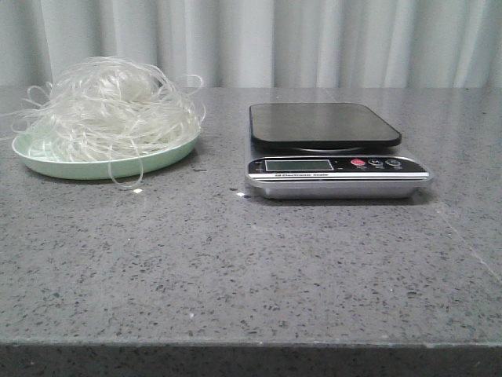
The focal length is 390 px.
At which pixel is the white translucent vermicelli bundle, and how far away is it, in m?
(107, 108), 0.343 m
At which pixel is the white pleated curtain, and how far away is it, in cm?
(231, 44), 80.4 cm
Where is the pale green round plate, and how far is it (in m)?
(90, 155), 0.343 m
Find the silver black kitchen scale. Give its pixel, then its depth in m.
(321, 151), 0.343 m
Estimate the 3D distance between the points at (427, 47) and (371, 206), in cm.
64.5
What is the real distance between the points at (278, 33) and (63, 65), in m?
0.43
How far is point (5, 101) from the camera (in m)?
0.78
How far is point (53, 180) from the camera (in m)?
0.34
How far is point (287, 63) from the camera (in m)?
0.82
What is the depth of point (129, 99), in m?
0.37
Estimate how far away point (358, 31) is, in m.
0.79
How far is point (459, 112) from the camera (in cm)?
77.5
